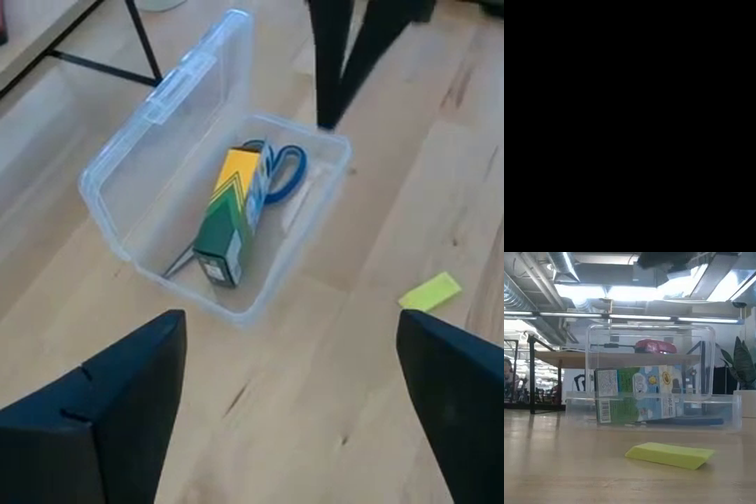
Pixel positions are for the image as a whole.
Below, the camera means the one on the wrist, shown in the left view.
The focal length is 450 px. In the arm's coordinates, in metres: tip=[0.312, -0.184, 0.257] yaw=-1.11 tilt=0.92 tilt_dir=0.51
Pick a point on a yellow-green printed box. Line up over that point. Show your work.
Yellow-green printed box: pixel (233, 210)
Where the gripper would land: (286, 477)
Gap right in the picture ~ -0.035 m
Gap up in the picture ~ 0.186 m
Picture right, in the arm's axes = (cos(yaw), sin(yaw)) = (cos(-1.11), sin(-1.11)) = (0.445, -0.896)
Picture up, in the arm's axes = (-sin(yaw), cos(yaw)) = (0.896, 0.445)
Move = gap right * picture right + gap up * picture up = -0.035 * (0.445, -0.896) + 0.186 * (0.896, 0.445) = (0.151, 0.114) m
New position = tip + move = (0.312, -0.184) + (0.151, 0.114) = (0.463, -0.070) m
Distance to move = sqrt(0.151**2 + 0.114**2) = 0.189 m
Already lined up (within 0.02 m)? 0.189 >= 0.02, so no
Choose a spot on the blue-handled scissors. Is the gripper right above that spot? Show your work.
Blue-handled scissors: pixel (286, 168)
Where the gripper would land: (286, 477)
Gap right in the picture ~ 0.013 m
Gap up in the picture ~ 0.295 m
Picture right, in the arm's axes = (cos(yaw), sin(yaw)) = (cos(-1.11), sin(-1.11)) = (0.445, -0.896)
Picture up, in the arm's axes = (-sin(yaw), cos(yaw)) = (0.896, 0.445)
Move = gap right * picture right + gap up * picture up = 0.013 * (0.445, -0.896) + 0.295 * (0.896, 0.445) = (0.270, 0.120) m
New position = tip + move = (0.312, -0.184) + (0.270, 0.120) = (0.582, -0.064) m
Distance to move = sqrt(0.270**2 + 0.120**2) = 0.295 m
Lined up (within 0.02 m)? 0.295 >= 0.02, so no
